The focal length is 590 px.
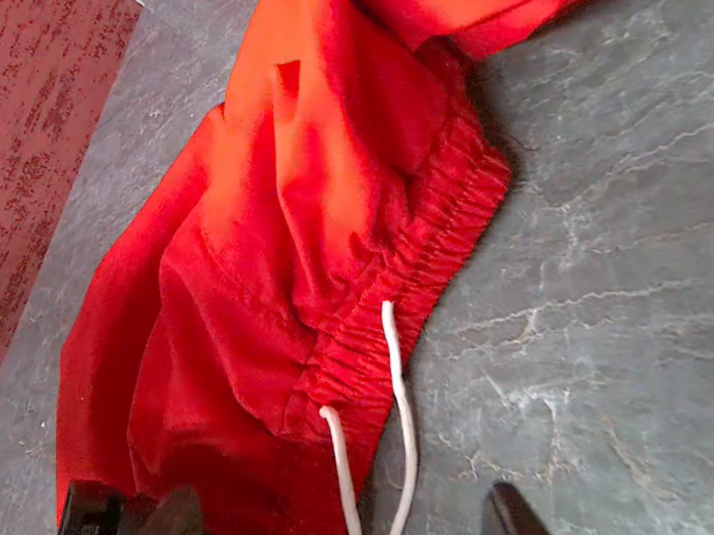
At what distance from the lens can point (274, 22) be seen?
23.1 cm

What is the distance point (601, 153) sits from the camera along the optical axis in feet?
0.821

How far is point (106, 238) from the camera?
560 millimetres

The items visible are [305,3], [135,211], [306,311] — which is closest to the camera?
[305,3]

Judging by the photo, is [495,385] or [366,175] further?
[495,385]

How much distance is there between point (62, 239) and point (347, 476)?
49.8cm

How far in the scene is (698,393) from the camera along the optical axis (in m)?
0.206

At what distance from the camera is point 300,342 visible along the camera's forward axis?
0.889ft

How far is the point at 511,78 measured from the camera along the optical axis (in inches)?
11.55

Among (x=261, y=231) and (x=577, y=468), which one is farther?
(x=261, y=231)

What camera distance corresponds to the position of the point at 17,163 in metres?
0.685

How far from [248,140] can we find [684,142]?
0.174 metres

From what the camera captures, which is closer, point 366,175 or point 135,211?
point 366,175

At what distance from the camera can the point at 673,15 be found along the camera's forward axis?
0.807ft

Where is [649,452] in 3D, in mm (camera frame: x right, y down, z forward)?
(97, 56, 211)

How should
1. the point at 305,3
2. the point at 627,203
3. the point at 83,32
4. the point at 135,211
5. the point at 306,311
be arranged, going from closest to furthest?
the point at 305,3
the point at 627,203
the point at 306,311
the point at 135,211
the point at 83,32

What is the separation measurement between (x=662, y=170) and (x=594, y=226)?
0.032 meters

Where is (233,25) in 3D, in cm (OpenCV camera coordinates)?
(-11.6, -21.4, 52.8)

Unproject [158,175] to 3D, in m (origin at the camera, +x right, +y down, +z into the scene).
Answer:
(-0.183, -0.080, 0.530)

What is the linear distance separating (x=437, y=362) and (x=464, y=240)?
5.3 centimetres

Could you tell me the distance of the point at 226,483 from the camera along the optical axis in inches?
11.14

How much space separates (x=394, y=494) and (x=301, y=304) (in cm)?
8.6

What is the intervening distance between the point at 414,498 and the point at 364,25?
0.182 m
